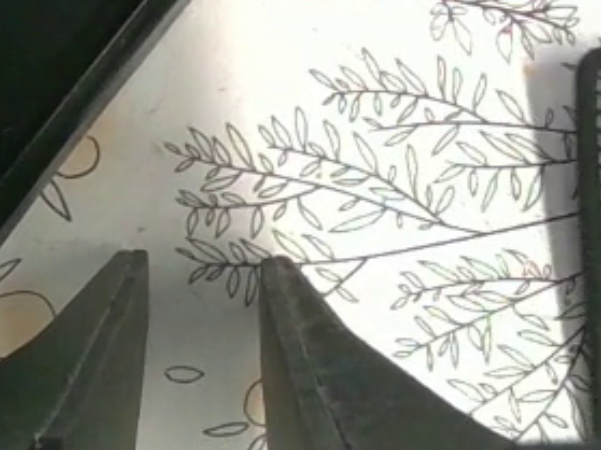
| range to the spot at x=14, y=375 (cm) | 9.3 |
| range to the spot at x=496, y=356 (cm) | 16.0 |
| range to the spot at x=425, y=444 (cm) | 7.7 |
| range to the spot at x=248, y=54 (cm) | 15.6 |
